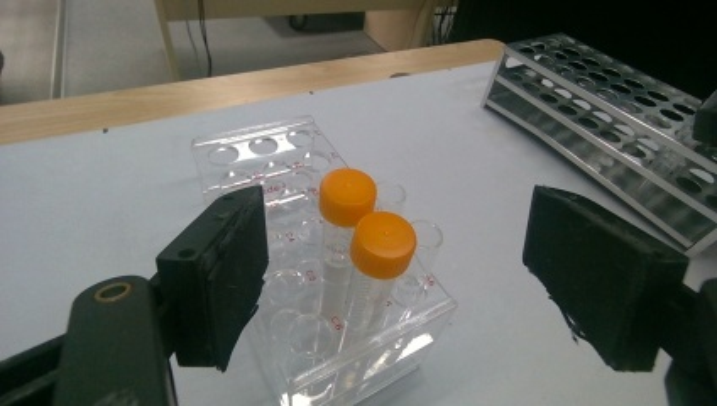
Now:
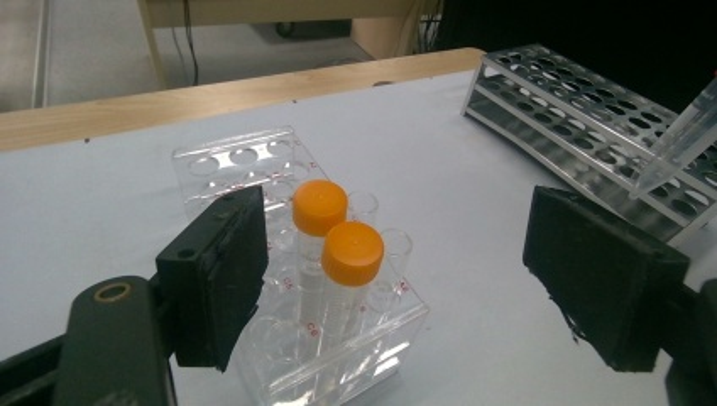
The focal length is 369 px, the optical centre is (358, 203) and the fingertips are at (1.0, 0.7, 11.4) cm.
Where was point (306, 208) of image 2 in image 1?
[334, 197]
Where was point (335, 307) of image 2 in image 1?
[361, 300]
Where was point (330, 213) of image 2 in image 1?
[359, 203]
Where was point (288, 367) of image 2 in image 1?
[310, 362]
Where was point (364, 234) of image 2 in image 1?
[395, 224]
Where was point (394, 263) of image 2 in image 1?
[421, 255]
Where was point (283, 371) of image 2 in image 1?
[305, 365]
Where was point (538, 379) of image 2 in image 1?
[564, 379]
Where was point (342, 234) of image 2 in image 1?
[372, 224]
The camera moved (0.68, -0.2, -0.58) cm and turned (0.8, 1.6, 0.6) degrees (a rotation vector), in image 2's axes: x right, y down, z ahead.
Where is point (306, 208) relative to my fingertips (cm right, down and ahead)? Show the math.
Same point in image 1: (334, 197)
Lens distortion: small
Without the rotation = (334, 197) rotated by (-0.8, -1.6, -0.6) degrees = (324, 202)
Parallax in x = 324 - 306 = 18 px
Pixels from centre = 324 - 358 = -34 px
Depth = (focal length * move right - pixels from centre * move ahead) / parallax = (369 * 0.68 - (-34) * (-0.58)) / 18 = (250.92 - 19.72) / 18 = 231.2 / 18 = 12.8 cm
Right of the camera = (x - centre x) * depth / focal length = (306 - 358) * 12.8 / 369 = -1.8 cm
Down from the camera = (y - centre y) * depth / focal length = (208 - 203) * 12.8 / 369 = 0.2 cm
Offset = (right, down, depth) - fingertips = (-1.8, 0.2, 12.8) - (1.0, 0.7, 11.4) = (-2.8, -0.5, 1.4) cm
Would closing now pinch that exact spot? no
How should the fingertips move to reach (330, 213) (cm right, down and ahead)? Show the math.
Same point in image 1: (359, 203)
Lens distortion: small
Without the rotation = (359, 203) rotated by (-0.8, -1.6, -0.6) degrees = (349, 208)
Parallax in x = 349 - 330 = 19 px
Pixels from centre = 349 - 358 = -9 px
Depth = (focal length * move right - pixels from centre * move ahead) / parallax = (369 * 0.68 - (-9) * (-0.58)) / 19 = (250.92 - 5.22) / 19 = 245.7 / 19 = 12.9 cm
Right of the camera = (x - centre x) * depth / focal length = (330 - 358) * 12.9 / 369 = -1.0 cm
Down from the camera = (y - centre y) * depth / focal length = (213 - 203) * 12.9 / 369 = 0.3 cm
Offset = (right, down, depth) - fingertips = (-1.0, 0.3, 12.9) - (1.0, 0.7, 11.4) = (-2.0, -0.4, 1.5) cm
Would closing now pinch that exact spot? no
